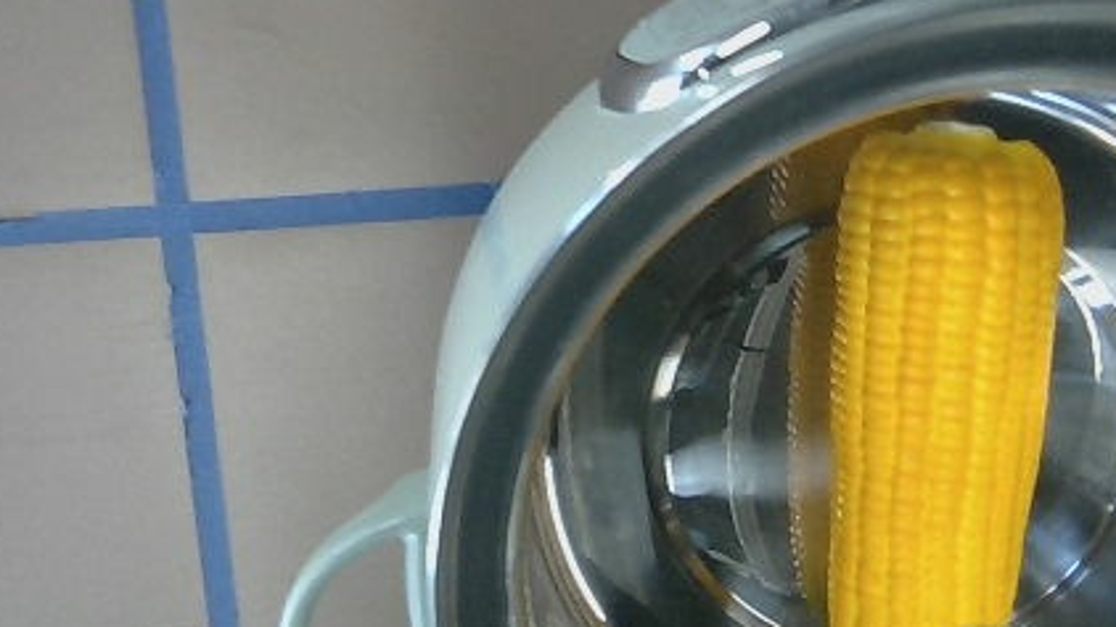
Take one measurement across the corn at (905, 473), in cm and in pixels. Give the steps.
True size ≈ 4.4 cm
Edges: (837, 469), (1032, 481)
Size in the image = √((1032 - 837)² + (481 - 469)²) = 195 px
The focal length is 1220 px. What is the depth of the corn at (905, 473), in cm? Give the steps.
Depth = focal length × true size / size in the image = 1220 × 4.4 / 195 = 27.5 cm
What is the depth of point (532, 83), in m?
0.360
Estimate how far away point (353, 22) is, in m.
0.358
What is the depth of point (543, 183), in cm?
27.7
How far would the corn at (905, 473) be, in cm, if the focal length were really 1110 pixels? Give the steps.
Depth = focal length × true size / size in the image = 1110 × 4.4 / 195 = 25.0 cm
